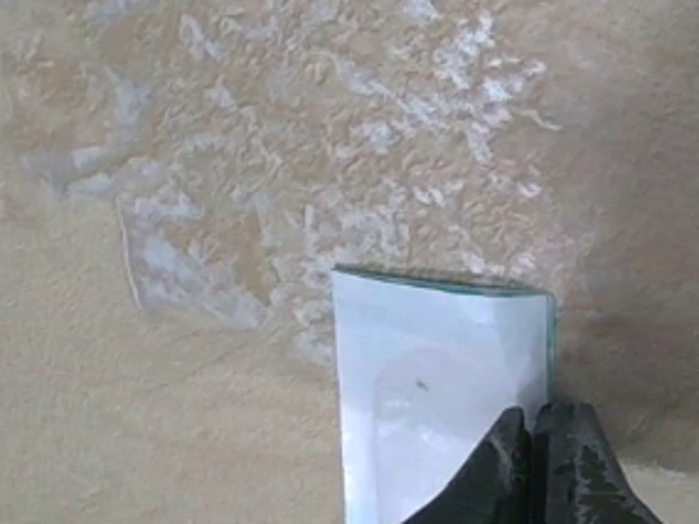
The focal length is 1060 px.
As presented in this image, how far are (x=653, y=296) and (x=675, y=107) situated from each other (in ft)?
0.085

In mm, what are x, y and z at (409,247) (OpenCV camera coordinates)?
(9, -2, 148)

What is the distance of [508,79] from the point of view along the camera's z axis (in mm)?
133

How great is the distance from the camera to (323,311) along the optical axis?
0.158 meters

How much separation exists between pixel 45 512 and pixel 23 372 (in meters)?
0.028

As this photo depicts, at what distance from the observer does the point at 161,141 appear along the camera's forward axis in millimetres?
159

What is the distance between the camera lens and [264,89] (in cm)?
14.9

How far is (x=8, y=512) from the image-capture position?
0.204 metres

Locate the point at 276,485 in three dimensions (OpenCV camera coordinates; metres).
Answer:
(-0.010, 0.035, 0.175)

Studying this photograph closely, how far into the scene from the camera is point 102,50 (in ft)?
0.516

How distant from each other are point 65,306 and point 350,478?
52 millimetres

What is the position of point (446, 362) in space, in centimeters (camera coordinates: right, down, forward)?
(1.4, 1.4, 15.0)

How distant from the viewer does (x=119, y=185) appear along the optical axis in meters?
0.165

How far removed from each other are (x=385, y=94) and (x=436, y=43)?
0.40 inches

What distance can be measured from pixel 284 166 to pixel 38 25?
0.130 ft

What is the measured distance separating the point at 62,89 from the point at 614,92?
80mm

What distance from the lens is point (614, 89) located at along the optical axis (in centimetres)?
12.7

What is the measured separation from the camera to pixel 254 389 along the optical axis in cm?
16.9
